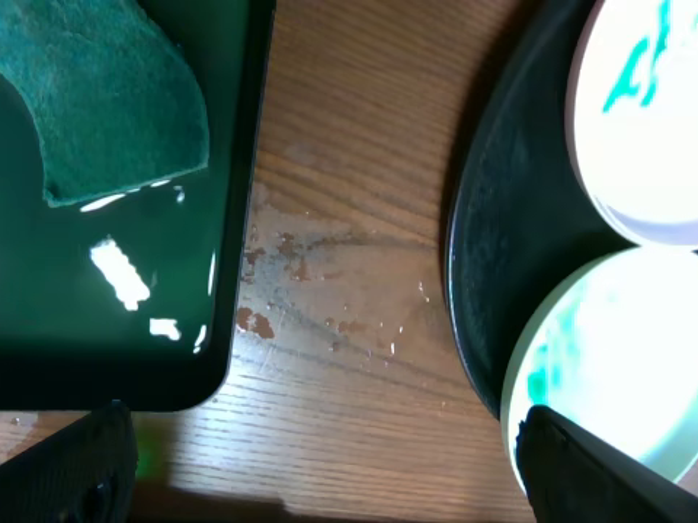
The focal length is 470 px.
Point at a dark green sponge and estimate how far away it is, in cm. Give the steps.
Position in the image: (96, 70)
Edges: (28, 107), (159, 28)
Size in the image = √((159 − 28)² + (107 − 28)²) = 153 px
Real size ≈ 5.7 cm
Distance = focal length × real size / size in the image = 470 × 5.7 / 153 = 17.5 cm
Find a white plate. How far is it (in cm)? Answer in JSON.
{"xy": [626, 353], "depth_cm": 30.7}
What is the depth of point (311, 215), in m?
0.241
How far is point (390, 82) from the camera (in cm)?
22.8
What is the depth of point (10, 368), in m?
0.221
